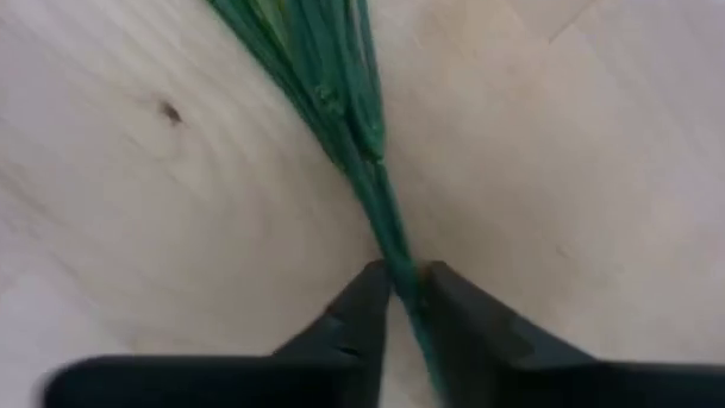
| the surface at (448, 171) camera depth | 9.8 centimetres |
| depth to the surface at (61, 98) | 9.2 centimetres |
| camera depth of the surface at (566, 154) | 9.8 centimetres |
